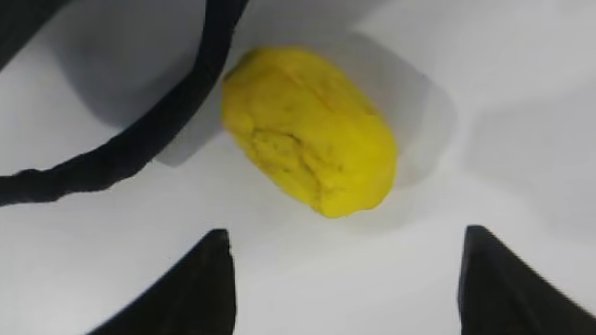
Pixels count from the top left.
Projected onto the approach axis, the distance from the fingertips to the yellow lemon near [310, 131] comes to 0.086 metres.
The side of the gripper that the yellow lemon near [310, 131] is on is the left.
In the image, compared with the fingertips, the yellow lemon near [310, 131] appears higher.
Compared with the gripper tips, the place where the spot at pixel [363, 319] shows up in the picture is lower.
